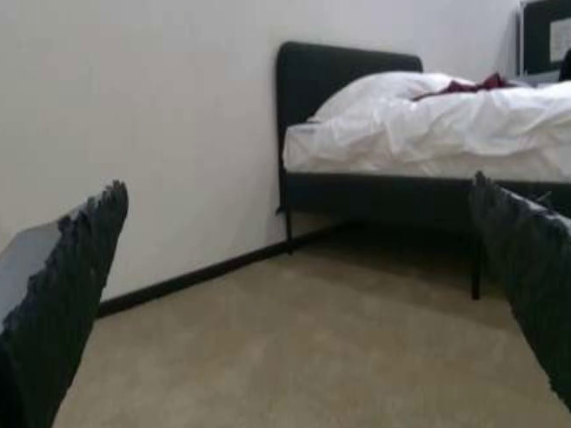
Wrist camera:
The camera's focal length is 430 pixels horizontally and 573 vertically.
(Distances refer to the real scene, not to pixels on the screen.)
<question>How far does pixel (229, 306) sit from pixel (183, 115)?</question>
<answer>0.65 m</answer>
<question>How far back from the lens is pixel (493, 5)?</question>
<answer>3.99 m</answer>
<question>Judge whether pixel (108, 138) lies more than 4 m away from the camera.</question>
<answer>no</answer>
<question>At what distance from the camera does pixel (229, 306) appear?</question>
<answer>1.64 m</answer>
